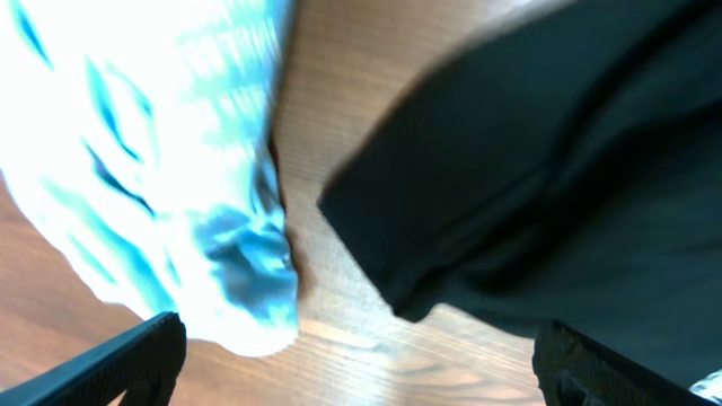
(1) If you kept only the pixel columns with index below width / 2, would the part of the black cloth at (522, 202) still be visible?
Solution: No.
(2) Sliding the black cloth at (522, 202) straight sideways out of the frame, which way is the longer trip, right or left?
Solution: Left.
